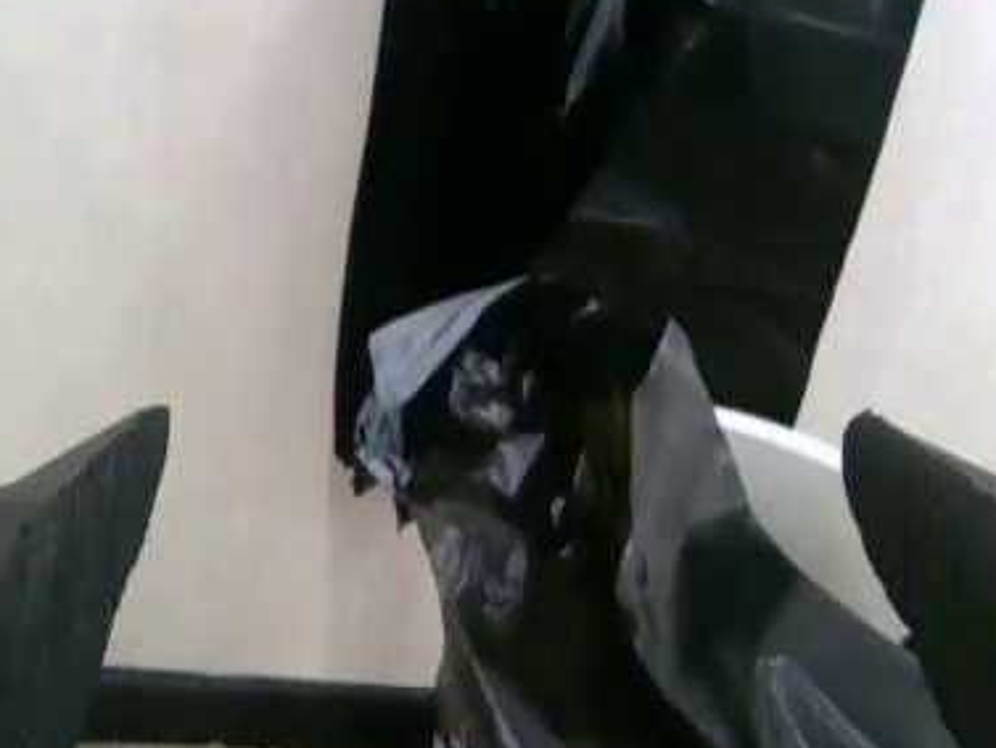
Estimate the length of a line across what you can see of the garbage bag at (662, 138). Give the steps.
Actual size: about 29.5 cm
Opposite edges: (374, 98), (869, 167)
Size in the image = sqrt((869 - 374)^2 + (167 - 98)^2) = 500 px
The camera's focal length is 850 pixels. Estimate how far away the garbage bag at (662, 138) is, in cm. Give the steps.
Depth = focal length * actual size / size in the image = 850 * 29.5 / 500 = 50.1 cm
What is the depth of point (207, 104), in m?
0.49
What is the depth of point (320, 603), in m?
0.63
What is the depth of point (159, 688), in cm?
62.5
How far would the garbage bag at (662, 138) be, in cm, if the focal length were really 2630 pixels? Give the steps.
Depth = focal length * actual size / size in the image = 2630 * 29.5 / 500 = 155.2 cm
